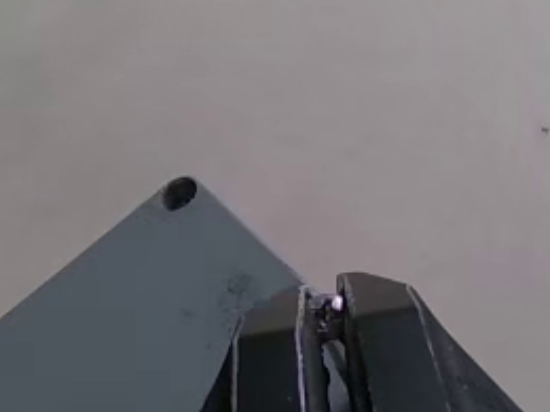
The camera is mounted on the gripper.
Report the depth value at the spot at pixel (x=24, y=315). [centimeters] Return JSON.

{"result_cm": 13.7}

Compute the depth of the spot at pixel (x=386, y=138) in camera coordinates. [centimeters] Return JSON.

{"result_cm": 22.1}

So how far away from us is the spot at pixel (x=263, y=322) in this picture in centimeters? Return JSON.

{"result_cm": 9.0}

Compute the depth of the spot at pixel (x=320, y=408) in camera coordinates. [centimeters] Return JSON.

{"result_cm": 7.3}

